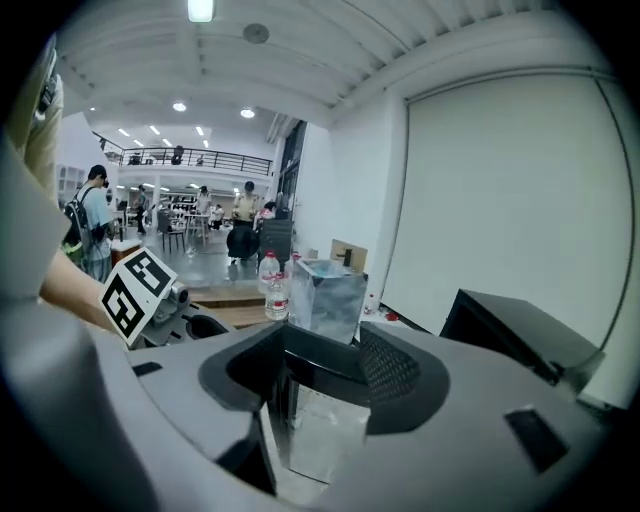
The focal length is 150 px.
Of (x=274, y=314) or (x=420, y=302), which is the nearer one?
(x=420, y=302)

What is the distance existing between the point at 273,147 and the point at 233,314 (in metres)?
7.099

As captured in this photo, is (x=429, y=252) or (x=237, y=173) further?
(x=237, y=173)

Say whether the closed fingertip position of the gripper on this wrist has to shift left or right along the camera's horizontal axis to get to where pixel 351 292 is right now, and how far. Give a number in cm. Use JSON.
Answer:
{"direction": "right", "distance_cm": 24.4}

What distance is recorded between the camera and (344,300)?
3.968 feet

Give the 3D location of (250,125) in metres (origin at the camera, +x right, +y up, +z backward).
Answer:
(-3.194, 5.506, -5.141)

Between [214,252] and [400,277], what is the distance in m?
3.588

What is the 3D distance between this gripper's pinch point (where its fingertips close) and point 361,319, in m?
1.462

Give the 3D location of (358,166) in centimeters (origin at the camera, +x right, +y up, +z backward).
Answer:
(37.9, 90.3, -148.0)

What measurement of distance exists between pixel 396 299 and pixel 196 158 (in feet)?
27.162

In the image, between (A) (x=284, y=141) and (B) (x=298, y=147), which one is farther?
(A) (x=284, y=141)

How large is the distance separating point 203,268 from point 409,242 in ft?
9.693

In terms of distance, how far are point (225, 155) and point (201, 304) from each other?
6707 millimetres

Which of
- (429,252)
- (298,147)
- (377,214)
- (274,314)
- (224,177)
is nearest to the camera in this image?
(429,252)

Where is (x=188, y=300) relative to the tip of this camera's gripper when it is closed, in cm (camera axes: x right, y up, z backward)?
(-19.1, -2.1, -6.6)

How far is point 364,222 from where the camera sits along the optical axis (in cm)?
139.8

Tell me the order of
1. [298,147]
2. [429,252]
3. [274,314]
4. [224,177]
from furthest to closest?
[224,177]
[298,147]
[274,314]
[429,252]

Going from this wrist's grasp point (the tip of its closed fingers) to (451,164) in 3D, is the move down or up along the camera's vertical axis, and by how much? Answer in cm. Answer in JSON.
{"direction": "up", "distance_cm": 70.1}

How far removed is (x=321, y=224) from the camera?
7.063ft

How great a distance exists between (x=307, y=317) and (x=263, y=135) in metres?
7.618

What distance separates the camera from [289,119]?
4.329 m

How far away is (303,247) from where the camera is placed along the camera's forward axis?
2496 millimetres

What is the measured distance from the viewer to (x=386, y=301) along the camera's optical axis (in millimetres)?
1372

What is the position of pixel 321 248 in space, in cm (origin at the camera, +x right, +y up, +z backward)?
(-2.3, 2.9, -212.7)

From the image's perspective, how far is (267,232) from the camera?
222.9 centimetres

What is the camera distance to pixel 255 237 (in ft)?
7.266

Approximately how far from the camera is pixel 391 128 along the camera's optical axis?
42.37 inches
